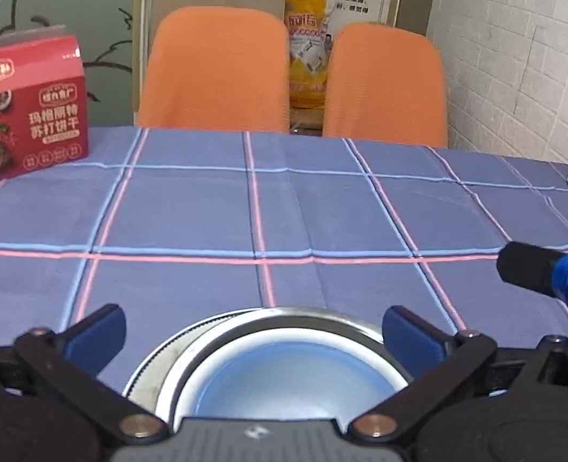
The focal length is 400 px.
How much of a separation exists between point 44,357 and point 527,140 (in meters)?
1.08

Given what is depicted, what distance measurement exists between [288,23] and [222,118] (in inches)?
20.86

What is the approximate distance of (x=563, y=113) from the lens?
0.74m

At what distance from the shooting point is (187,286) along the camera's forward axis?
30.6 centimetres

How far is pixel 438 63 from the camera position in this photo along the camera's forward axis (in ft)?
3.30

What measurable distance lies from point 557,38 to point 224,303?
3.168 ft

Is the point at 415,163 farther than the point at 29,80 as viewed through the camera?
Yes

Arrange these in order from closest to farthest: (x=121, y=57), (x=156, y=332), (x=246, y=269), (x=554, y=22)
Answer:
(x=156, y=332) → (x=246, y=269) → (x=554, y=22) → (x=121, y=57)

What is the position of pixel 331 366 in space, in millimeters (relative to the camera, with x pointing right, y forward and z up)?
(25, 198, -70)

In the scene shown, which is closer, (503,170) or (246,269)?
(246,269)

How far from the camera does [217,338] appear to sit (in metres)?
0.20

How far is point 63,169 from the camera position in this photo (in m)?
0.42

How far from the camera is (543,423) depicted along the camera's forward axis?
52mm

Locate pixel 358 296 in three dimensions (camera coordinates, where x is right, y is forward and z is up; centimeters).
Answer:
(6.2, 32.5, -5.4)

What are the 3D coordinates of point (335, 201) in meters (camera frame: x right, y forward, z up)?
(0.057, 0.442, 0.032)

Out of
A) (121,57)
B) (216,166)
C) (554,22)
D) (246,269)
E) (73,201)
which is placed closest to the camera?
(246,269)

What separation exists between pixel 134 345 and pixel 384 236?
262 millimetres

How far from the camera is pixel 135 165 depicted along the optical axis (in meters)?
0.45

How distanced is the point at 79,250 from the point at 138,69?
3.855ft

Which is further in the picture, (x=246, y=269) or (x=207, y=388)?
(x=246, y=269)

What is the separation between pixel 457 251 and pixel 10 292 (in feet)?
1.39

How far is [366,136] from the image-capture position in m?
1.02

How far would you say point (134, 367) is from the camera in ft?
0.78
